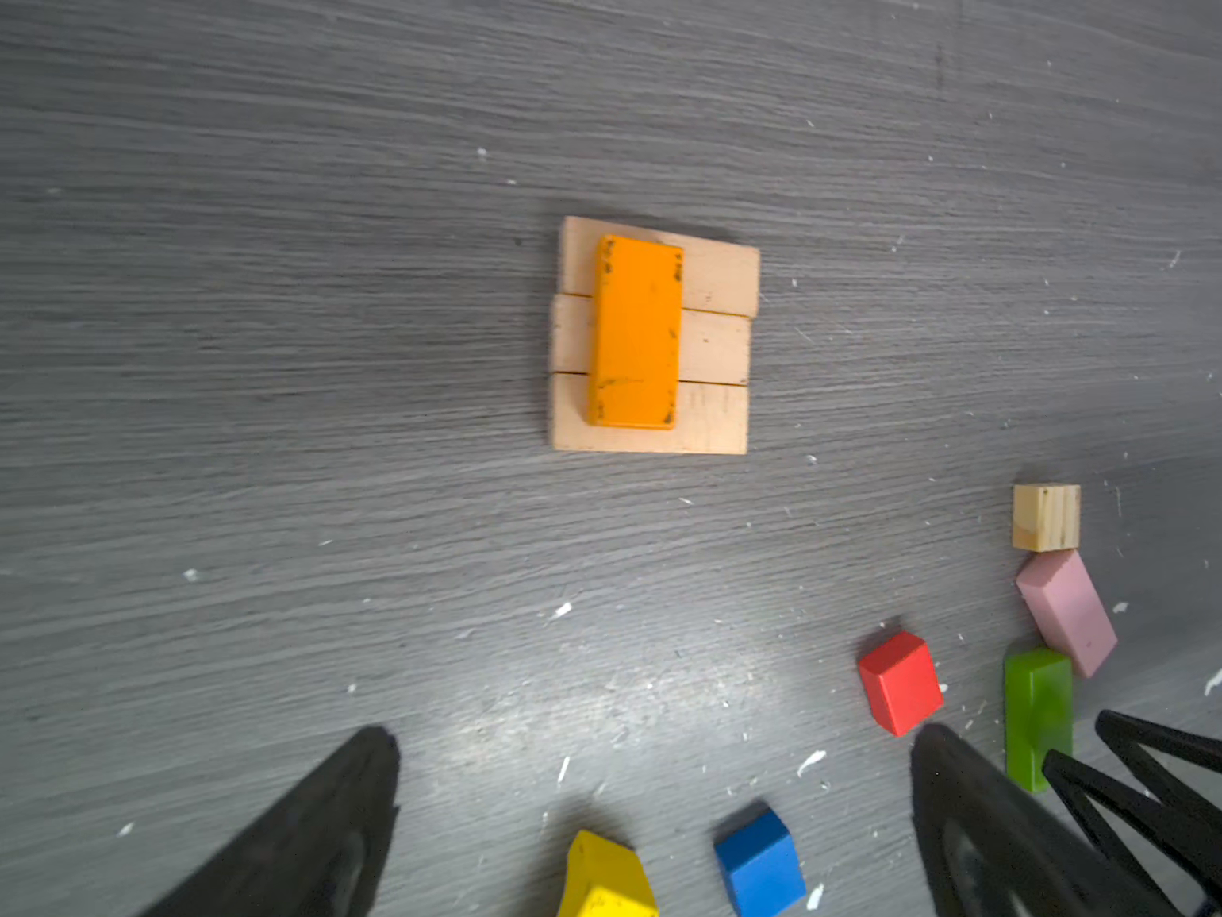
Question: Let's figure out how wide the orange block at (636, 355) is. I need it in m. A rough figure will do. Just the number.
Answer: 0.03

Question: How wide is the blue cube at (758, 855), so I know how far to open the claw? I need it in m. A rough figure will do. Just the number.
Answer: 0.03

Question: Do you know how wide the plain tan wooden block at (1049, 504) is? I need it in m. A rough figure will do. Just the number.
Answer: 0.03

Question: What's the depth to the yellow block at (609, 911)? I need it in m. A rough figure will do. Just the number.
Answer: 0.18

